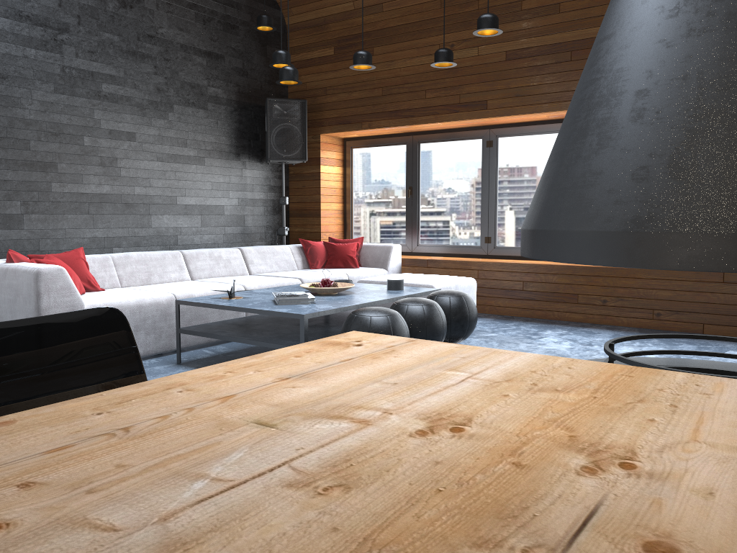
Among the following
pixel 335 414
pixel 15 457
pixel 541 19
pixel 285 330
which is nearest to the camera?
pixel 15 457

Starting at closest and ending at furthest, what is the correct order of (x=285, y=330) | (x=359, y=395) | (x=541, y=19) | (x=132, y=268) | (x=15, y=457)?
(x=15, y=457) < (x=359, y=395) < (x=285, y=330) < (x=132, y=268) < (x=541, y=19)

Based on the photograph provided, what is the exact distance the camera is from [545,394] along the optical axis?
2.94ft

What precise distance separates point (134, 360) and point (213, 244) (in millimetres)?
6041

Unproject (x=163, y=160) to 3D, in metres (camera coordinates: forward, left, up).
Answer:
(6.36, 2.05, 1.15)

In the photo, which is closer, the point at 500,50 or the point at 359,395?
the point at 359,395

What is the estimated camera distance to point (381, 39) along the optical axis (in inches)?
275

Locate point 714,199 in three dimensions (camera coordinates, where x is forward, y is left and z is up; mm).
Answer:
(1446, -783, 171)

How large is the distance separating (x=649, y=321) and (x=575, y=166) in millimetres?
4351

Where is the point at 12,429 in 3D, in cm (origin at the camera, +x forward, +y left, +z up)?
(75, 42, -18)

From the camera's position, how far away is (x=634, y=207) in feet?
5.09

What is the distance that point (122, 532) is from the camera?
50cm

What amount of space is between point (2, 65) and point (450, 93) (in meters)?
4.03

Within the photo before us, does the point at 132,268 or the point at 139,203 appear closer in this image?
the point at 132,268

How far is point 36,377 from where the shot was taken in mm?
948

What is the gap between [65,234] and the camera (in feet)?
18.3

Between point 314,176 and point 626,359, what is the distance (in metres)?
6.11

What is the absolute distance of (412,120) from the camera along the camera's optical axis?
6822 mm

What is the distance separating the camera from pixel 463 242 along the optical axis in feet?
23.3

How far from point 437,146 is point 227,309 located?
4022 millimetres

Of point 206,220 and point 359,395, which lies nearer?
point 359,395

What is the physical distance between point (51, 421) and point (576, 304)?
568 centimetres

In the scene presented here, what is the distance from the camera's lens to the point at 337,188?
7.88m
